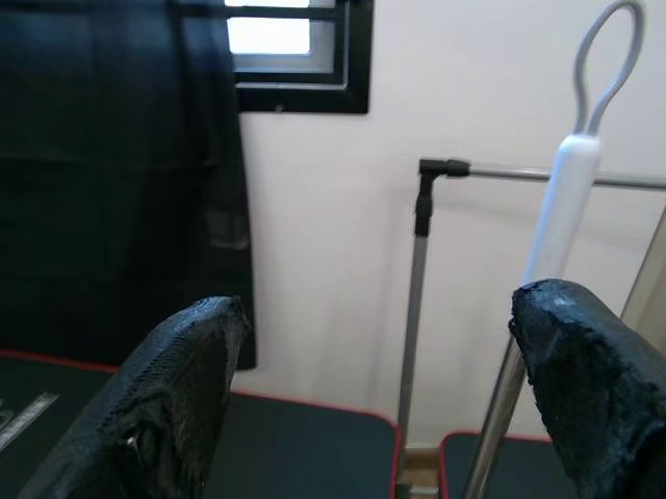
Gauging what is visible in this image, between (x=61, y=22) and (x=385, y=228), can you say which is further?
(x=385, y=228)

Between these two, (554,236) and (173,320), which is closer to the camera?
(173,320)

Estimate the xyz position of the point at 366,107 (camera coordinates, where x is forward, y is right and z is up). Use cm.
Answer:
(66.2, 5.2, 22.1)

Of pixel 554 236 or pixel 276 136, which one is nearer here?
pixel 554 236

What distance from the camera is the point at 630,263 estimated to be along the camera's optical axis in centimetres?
80.5

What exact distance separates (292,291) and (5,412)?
463 mm

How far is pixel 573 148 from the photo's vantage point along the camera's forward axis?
24.0 cm

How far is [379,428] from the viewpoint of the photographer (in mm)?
567

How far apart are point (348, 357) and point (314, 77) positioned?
553 mm

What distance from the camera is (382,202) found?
2.417 feet

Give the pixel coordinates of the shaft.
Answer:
[498,420]

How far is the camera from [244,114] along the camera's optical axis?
2.151ft

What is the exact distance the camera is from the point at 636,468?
61 mm

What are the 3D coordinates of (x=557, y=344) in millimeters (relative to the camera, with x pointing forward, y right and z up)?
(80, 43, -19)

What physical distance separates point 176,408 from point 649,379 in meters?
0.072

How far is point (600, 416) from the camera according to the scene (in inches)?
2.68

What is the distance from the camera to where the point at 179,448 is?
0.224 ft

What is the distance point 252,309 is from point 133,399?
28.08 inches
